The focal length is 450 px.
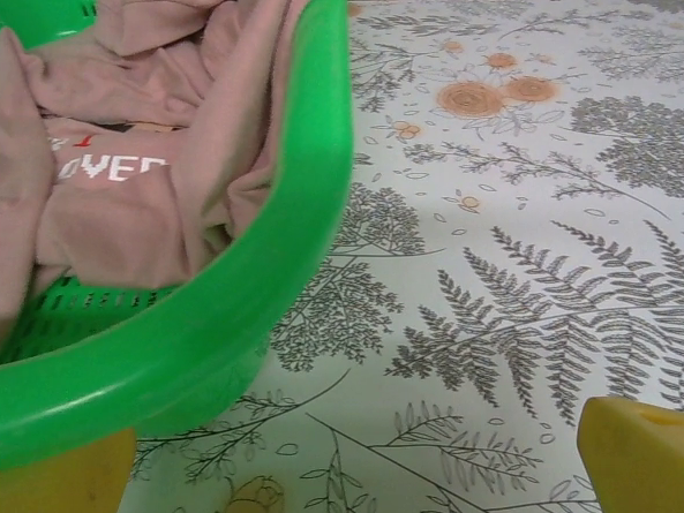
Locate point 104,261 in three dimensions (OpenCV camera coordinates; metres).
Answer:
(-0.096, 0.002, 0.181)

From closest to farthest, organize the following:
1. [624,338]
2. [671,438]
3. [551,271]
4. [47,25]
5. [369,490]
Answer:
[671,438] < [369,490] < [624,338] < [551,271] < [47,25]

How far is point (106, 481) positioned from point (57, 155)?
0.648ft

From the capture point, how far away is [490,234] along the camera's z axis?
20.7cm

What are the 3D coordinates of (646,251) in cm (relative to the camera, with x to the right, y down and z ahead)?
(13.5, -0.2, 19.6)

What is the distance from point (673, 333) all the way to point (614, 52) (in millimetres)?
230

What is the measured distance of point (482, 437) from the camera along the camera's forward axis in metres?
0.150

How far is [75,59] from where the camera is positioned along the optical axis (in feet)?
0.871

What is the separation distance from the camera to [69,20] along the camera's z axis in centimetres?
32.6

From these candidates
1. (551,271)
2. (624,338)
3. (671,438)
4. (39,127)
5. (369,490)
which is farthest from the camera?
(39,127)

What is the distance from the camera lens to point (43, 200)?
199 millimetres

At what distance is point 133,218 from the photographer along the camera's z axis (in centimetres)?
18.3

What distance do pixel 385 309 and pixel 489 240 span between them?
2.42 inches

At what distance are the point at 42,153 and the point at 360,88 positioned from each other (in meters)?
0.186

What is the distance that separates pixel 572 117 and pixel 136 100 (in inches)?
9.75

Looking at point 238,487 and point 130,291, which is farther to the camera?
point 130,291

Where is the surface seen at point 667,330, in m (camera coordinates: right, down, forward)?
(0.127, 0.029, 0.172)

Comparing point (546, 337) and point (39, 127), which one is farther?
point (39, 127)

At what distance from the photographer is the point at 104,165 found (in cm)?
21.6

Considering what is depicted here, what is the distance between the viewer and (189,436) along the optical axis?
0.155m

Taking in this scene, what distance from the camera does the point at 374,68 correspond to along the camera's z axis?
308 mm

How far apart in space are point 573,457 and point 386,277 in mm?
94

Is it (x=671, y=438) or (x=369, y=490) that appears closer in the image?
(x=671, y=438)
